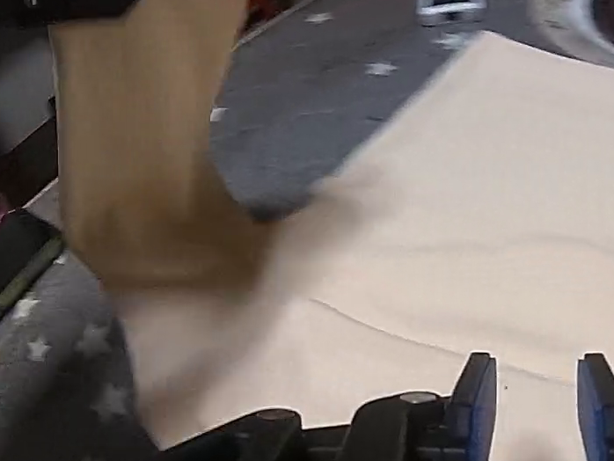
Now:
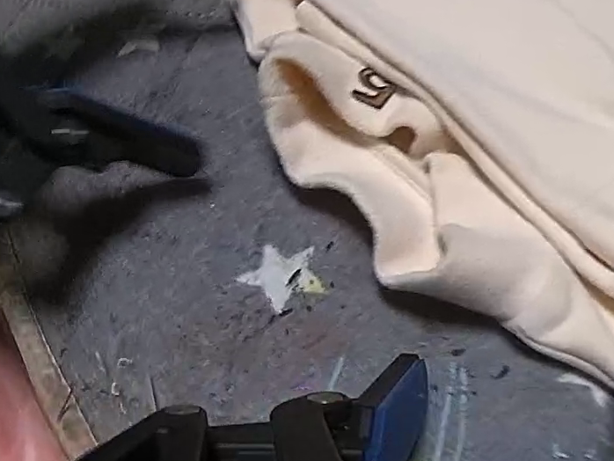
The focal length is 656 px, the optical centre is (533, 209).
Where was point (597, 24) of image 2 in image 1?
[501, 303]
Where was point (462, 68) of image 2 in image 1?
hidden
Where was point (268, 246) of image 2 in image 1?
out of view
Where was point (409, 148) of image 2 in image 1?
out of view
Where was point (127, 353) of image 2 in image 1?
out of view
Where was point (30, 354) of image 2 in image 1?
out of view
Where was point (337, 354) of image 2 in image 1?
out of view
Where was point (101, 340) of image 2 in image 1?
out of view
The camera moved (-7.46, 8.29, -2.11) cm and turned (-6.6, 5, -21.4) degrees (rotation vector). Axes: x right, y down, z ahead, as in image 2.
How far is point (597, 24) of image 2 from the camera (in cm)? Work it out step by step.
In image 1: (501, 303)
Lens distortion: too large to triangulate
Depth ≈ 29.5 cm
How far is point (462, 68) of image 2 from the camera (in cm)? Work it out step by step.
In image 1: hidden, so can't triangulate
Depth ≈ 22.9 cm
